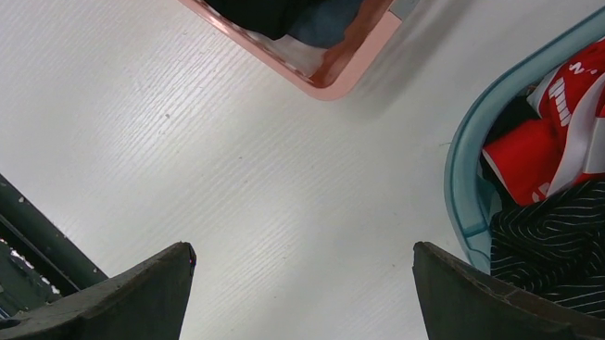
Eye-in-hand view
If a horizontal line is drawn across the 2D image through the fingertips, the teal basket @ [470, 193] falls above it.
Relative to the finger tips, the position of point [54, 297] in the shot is lower.
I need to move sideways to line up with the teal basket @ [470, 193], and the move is 105 mm to the right.
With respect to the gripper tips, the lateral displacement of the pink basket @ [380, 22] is 45 mm to the right.
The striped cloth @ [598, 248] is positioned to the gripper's right.
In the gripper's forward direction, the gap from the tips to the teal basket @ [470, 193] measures 82 mm.
